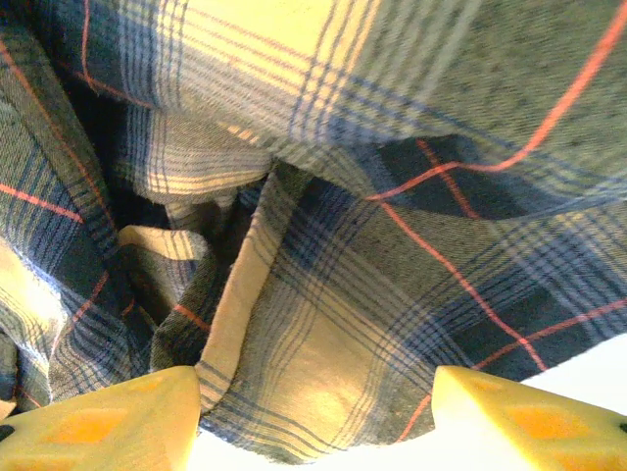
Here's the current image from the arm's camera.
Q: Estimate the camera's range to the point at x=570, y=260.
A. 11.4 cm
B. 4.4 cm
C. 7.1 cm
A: A
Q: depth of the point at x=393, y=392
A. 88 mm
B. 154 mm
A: B
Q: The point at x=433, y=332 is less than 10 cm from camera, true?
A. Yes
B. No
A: B
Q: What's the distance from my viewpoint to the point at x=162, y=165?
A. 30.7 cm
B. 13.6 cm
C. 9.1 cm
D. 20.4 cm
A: B
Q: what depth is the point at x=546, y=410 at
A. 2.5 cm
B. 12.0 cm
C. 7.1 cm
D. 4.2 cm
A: C
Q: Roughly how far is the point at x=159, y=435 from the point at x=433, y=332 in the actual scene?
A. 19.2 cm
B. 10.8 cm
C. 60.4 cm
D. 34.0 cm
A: B
